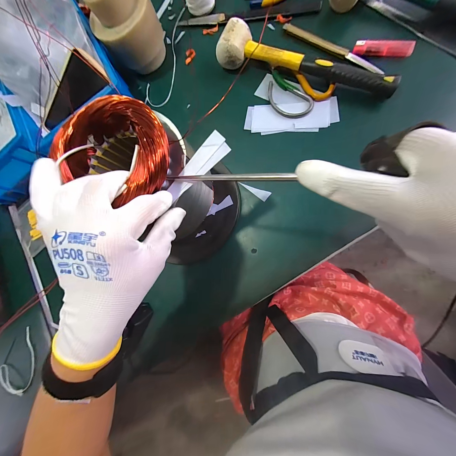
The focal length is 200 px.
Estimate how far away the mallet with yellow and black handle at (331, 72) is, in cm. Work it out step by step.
Opposite edges: (220, 36), (389, 97)
True size: about 28.3 cm
Apparent size = sqrt((389 - 220)^2 + (97 - 36)^2) = 180 px
Distance from the camera = focal length * true size / apparent size = 200 * 28.3 / 180 = 31.4 cm
